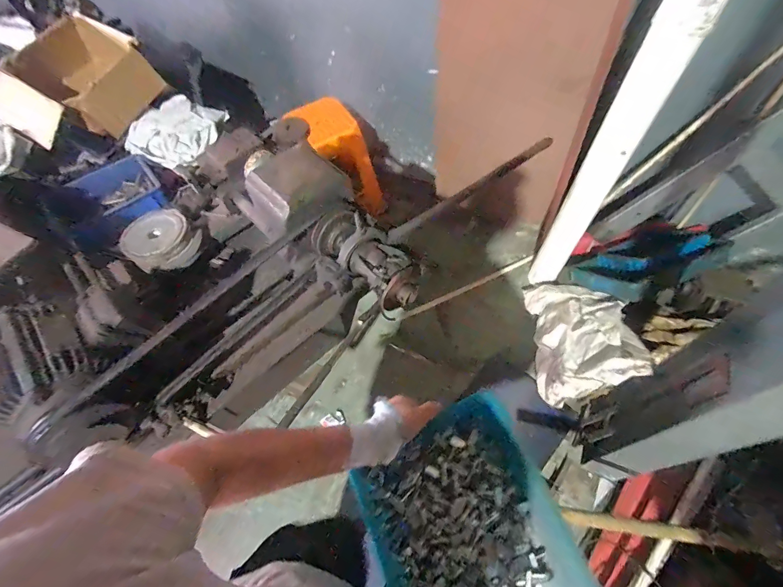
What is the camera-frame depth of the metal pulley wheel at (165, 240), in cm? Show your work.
Edges: (118, 240), (202, 240)
Actual span parallel to the image plane: about 21.5 cm
Span in pixels = 202 - 118 = 84 px
Focal length: about 370 px
Depth = focal length * actual span / span in pixels = 370 * 21.5 / 84 = 94.7 cm
